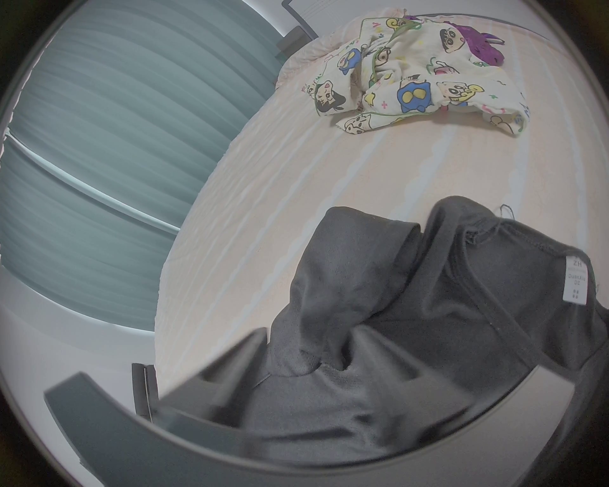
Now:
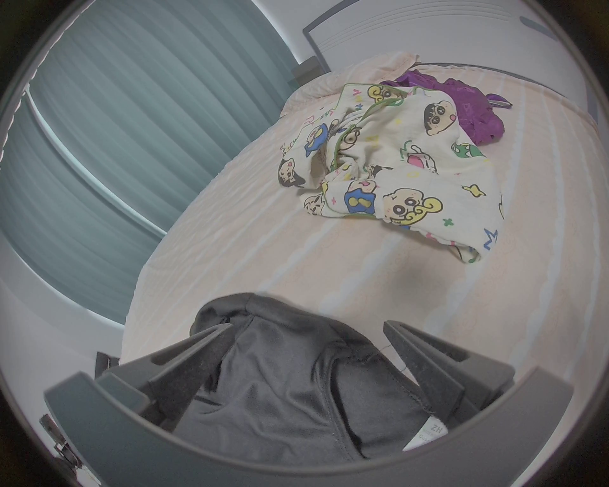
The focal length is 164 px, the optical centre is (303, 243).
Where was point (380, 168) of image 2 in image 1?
[418, 75]
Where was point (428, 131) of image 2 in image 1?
[446, 50]
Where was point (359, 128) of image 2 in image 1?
[388, 48]
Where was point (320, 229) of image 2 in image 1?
[373, 139]
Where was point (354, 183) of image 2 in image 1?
[404, 81]
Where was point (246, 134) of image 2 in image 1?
[244, 115]
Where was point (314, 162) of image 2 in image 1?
[351, 81]
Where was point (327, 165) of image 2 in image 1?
[364, 84]
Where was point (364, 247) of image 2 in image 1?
[427, 139]
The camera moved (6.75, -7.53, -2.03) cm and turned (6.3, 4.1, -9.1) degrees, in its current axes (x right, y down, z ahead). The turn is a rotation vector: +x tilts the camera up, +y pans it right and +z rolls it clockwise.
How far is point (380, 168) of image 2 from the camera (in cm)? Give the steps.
In image 1: (418, 75)
Lens distortion: too large to triangulate
Depth by eye ≈ 15.4 cm
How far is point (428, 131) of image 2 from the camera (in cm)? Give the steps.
In image 1: (446, 50)
Lens distortion: too large to triangulate
Depth by eye ≈ 13.2 cm
